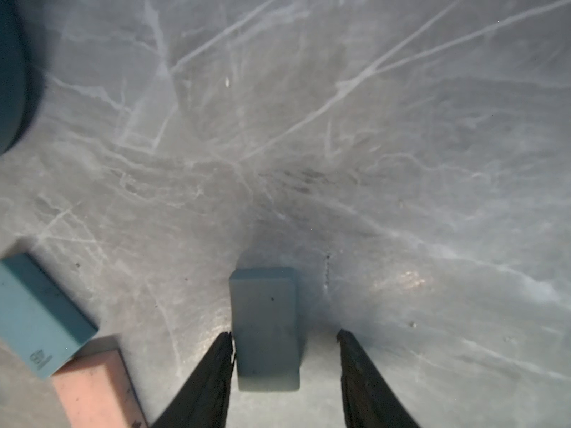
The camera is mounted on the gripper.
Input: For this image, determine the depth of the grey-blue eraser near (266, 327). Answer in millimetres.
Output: 92
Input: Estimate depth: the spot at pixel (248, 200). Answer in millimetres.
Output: 94
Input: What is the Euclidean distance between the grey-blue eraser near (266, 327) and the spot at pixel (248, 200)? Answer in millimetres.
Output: 46
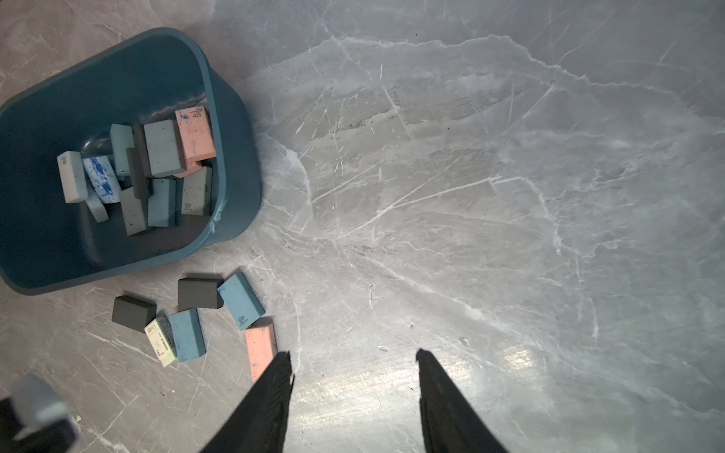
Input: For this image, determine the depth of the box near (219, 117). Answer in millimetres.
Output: 180
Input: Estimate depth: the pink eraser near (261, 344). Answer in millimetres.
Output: 229
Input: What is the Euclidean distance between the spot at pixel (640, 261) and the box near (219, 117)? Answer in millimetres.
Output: 312
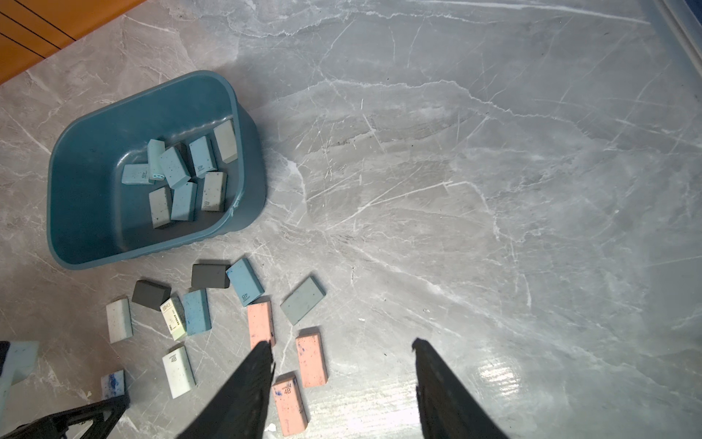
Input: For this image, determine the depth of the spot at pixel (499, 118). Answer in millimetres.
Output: 251
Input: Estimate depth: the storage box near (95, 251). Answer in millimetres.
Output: 297
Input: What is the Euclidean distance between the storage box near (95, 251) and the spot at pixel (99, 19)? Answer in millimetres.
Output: 394
